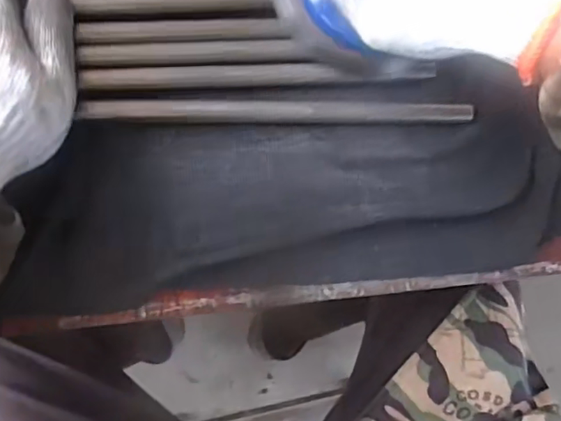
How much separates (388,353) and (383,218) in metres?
0.182

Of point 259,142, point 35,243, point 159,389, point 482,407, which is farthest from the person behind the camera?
point 159,389

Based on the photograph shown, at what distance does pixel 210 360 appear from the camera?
3.219 feet

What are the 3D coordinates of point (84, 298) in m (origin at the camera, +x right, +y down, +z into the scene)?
(-0.115, 0.052, 0.312)

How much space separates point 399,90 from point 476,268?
12.9cm

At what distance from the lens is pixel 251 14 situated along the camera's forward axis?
1.139 ft

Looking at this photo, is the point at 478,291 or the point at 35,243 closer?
the point at 35,243

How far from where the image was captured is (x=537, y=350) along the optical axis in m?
1.190

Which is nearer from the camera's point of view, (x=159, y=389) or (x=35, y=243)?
(x=35, y=243)

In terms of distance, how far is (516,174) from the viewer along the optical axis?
37.2 cm

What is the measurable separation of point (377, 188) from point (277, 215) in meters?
0.070

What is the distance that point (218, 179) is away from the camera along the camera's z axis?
1.098ft

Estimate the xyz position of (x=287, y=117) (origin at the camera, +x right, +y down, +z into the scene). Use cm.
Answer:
(0.4, -6.0, 35.2)

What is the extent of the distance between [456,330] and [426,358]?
0.114ft

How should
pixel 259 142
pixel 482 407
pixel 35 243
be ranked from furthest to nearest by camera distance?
pixel 482 407 → pixel 259 142 → pixel 35 243

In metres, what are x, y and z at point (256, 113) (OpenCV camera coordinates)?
(-0.016, -0.063, 0.350)

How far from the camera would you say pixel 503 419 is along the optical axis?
1.481ft

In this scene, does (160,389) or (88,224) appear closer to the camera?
(88,224)

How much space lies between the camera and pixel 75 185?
323mm

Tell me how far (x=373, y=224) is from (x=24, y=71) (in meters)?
0.221

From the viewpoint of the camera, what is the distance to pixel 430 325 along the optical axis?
0.460 meters

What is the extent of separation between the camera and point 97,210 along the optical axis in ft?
1.060

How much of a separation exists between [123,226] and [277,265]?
0.316 ft
